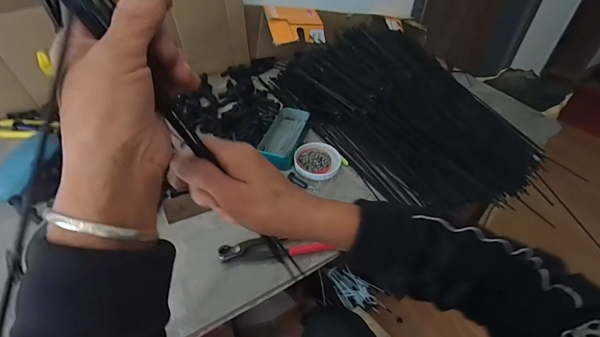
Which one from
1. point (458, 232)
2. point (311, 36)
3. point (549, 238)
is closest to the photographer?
point (458, 232)

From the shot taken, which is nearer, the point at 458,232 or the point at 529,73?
the point at 458,232

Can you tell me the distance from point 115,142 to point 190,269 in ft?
1.105

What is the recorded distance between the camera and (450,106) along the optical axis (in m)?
0.686

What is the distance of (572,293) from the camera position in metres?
0.227

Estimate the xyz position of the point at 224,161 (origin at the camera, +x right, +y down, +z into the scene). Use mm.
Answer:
(-62, -6, 267)

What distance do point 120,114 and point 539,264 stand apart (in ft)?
1.114

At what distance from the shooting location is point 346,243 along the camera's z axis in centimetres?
27.2

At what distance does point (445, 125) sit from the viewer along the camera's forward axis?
2.127ft

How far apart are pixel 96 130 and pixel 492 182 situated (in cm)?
61.6

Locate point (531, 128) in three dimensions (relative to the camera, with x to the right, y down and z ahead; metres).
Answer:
(0.607, -0.105, 0.803)

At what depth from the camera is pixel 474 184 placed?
560mm

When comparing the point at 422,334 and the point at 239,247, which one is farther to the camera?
the point at 422,334

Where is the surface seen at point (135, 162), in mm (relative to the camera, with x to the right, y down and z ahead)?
(-94, -4, 190)

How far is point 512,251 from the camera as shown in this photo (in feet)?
0.931

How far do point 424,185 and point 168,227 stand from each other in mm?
442

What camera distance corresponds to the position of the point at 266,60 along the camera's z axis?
935 mm

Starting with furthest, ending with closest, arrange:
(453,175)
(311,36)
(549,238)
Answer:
(311,36) > (549,238) > (453,175)

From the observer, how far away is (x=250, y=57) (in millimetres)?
929

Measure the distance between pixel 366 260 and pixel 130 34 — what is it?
0.778ft

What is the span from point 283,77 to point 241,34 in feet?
0.512

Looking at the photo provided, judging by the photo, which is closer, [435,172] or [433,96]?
[435,172]

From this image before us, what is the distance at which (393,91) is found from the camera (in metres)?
0.700
